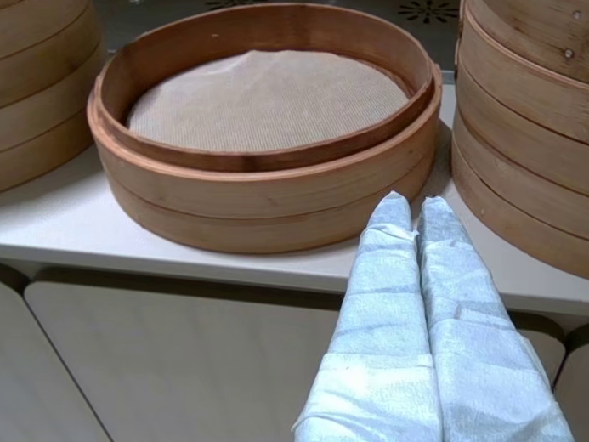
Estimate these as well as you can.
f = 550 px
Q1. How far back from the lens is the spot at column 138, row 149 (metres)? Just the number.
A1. 0.378

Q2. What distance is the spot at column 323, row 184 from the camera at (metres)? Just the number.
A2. 0.361

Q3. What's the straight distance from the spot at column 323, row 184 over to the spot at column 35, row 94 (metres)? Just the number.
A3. 0.259

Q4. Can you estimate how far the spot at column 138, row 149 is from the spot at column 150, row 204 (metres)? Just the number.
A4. 0.042

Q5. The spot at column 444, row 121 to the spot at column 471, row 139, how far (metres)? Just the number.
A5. 0.098

